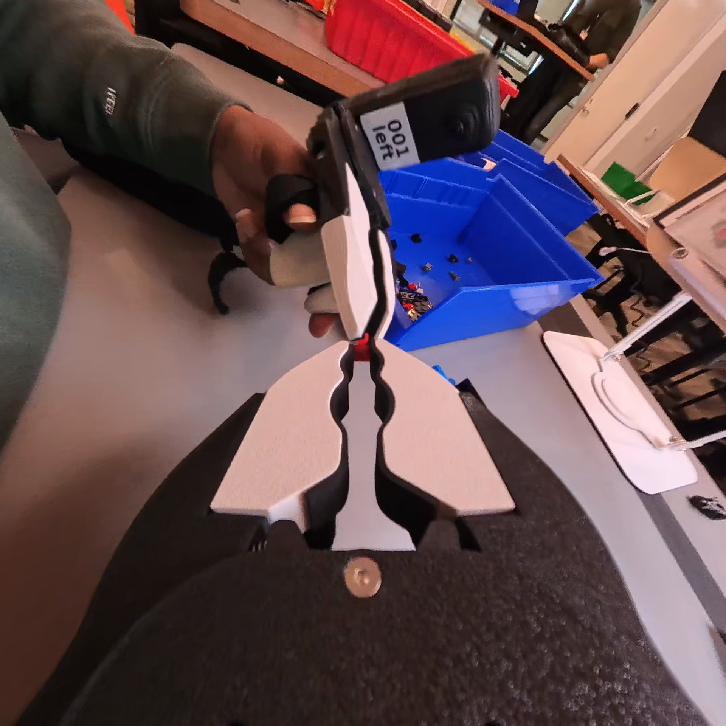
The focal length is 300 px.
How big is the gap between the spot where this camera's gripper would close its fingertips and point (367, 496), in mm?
118

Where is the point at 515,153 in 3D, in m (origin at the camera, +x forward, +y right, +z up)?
(0.704, 0.352, 0.484)

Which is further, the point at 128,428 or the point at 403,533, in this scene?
the point at 403,533

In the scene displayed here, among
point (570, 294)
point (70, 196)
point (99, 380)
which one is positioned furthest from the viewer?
point (570, 294)

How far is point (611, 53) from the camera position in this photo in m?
2.401

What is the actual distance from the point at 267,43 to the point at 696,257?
689mm

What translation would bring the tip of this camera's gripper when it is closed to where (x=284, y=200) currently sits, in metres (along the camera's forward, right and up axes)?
(0.015, -0.041, 0.077)

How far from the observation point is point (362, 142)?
0.628 feet

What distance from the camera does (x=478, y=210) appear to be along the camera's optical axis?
47.6 cm

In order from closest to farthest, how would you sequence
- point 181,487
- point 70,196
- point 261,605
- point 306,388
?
point 261,605 < point 181,487 < point 306,388 < point 70,196

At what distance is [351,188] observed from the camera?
0.152m

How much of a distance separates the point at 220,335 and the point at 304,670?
224 mm

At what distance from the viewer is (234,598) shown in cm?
4.7

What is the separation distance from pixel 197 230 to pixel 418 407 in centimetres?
28.8

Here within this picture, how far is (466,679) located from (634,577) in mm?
348

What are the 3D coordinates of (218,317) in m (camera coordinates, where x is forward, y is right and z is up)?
(0.239, -0.113, 0.036)

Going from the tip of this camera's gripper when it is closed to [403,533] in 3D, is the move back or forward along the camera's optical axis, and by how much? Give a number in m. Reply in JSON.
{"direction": "forward", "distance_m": 0.060}

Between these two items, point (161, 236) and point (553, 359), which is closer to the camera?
point (161, 236)

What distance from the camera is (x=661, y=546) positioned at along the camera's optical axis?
301mm

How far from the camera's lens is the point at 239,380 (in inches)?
8.55

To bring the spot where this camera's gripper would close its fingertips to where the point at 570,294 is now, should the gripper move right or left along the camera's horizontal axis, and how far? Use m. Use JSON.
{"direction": "right", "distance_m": 0.248}

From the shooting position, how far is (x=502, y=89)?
657mm

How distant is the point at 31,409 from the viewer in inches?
6.33

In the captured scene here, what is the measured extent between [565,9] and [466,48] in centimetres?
594.0

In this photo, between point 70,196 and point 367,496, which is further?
point 70,196

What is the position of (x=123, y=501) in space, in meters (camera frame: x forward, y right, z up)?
(0.155, -0.122, -0.071)

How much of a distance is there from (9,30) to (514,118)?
382.0 centimetres
